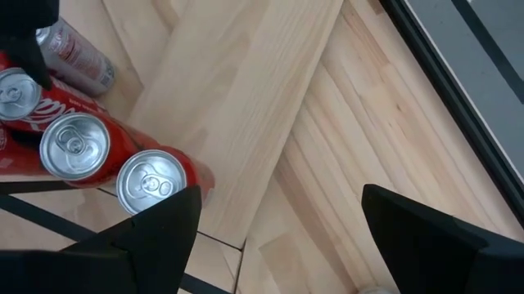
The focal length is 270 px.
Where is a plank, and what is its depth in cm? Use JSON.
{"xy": [217, 106], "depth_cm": 34.4}
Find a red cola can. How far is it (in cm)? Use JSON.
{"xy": [90, 143], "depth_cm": 21.0}
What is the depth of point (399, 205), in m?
0.08
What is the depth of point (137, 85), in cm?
39.1
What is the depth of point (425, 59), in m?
0.39
